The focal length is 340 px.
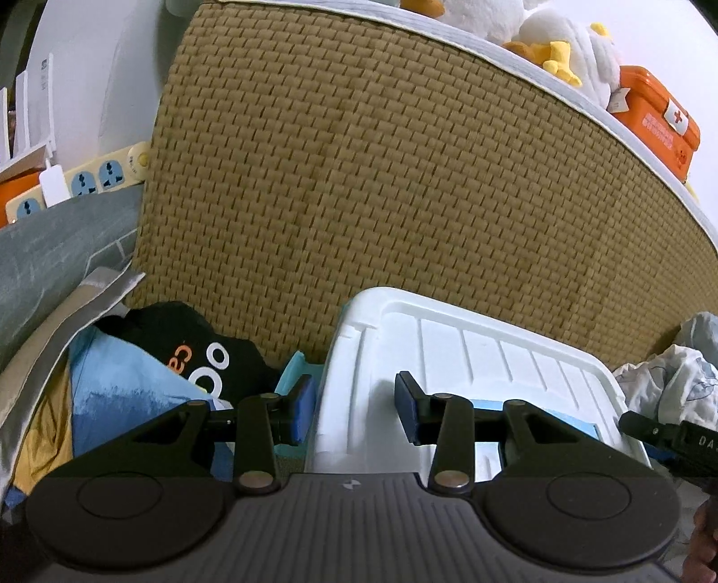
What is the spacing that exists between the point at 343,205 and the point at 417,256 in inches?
3.60

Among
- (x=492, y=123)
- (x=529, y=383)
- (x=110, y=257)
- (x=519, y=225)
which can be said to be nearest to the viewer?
(x=529, y=383)

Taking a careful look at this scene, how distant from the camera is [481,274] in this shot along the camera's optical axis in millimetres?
348

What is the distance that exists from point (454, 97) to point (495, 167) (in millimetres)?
83

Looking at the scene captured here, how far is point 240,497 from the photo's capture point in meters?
0.054

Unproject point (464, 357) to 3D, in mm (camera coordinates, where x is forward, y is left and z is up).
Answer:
(201, -69, -36)

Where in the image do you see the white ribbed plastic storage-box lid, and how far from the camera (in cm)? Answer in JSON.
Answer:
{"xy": [471, 359], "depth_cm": 20.2}

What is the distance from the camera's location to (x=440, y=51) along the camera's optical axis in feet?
0.840

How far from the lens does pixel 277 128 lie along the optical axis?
28.8 cm

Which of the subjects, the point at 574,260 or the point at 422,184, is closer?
the point at 422,184

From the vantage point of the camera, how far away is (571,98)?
10.29 inches

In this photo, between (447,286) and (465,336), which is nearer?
(465,336)

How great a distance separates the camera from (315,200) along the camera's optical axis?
317mm

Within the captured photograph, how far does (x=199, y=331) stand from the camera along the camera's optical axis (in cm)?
29.4

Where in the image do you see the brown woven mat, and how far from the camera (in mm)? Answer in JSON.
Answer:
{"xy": [359, 180], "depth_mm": 311}

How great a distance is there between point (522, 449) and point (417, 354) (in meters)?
0.122

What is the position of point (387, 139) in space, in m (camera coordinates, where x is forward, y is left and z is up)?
(0.295, -0.031, 0.155)

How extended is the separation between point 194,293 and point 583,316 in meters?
0.485

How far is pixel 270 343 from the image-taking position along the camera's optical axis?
376mm
